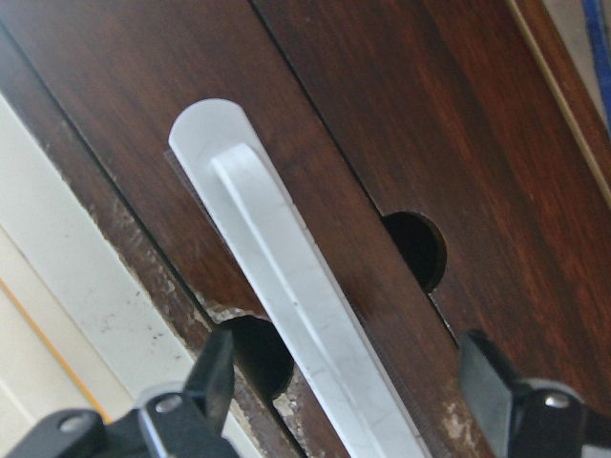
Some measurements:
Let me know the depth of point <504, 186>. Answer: 0.196 m
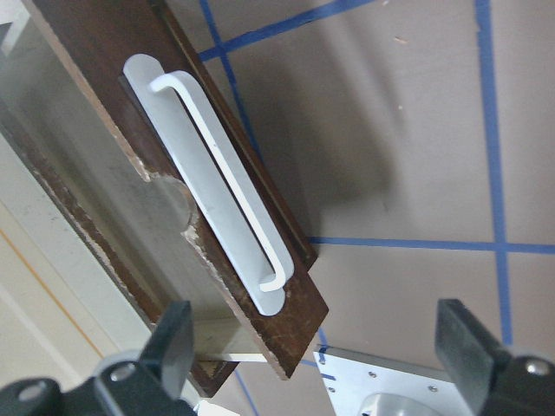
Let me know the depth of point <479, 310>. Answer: 0.417 m
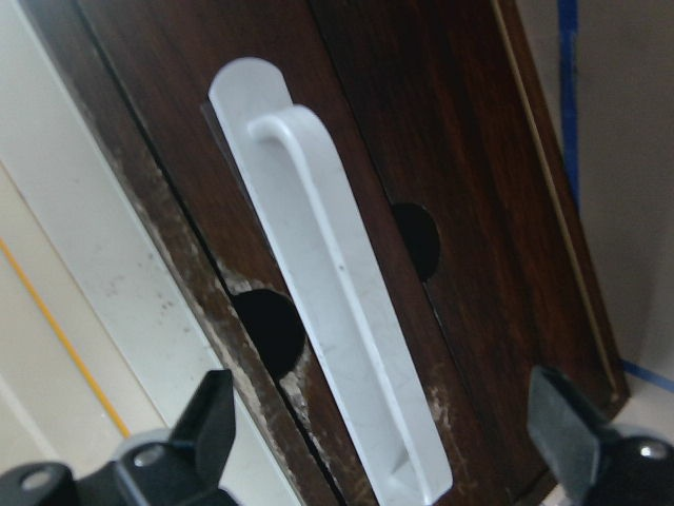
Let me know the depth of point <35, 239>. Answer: 0.154 m
